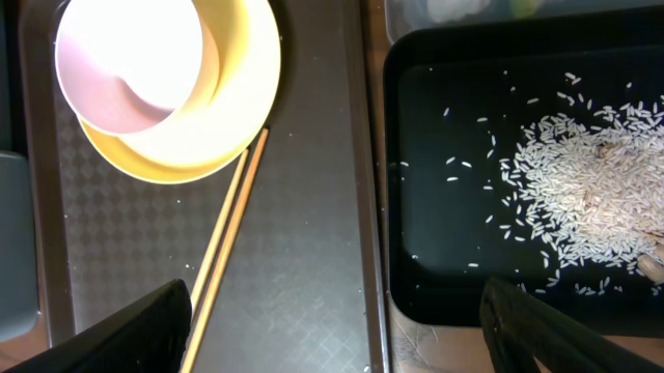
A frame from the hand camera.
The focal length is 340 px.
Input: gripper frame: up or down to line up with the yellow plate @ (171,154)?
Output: Move the gripper down.
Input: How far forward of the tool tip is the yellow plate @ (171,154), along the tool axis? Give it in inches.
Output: Approx. 7.7 inches.
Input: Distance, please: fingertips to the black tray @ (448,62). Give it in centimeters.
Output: That's about 20.8 centimeters.
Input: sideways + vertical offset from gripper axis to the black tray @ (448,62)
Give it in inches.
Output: Shift 3.3 inches right and 2.0 inches up.
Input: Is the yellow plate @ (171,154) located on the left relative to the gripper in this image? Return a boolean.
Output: True
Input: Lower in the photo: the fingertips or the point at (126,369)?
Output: The point at (126,369) is lower in the photo.
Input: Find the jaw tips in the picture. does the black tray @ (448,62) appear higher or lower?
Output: In the picture, the black tray @ (448,62) appears higher than the jaw tips.
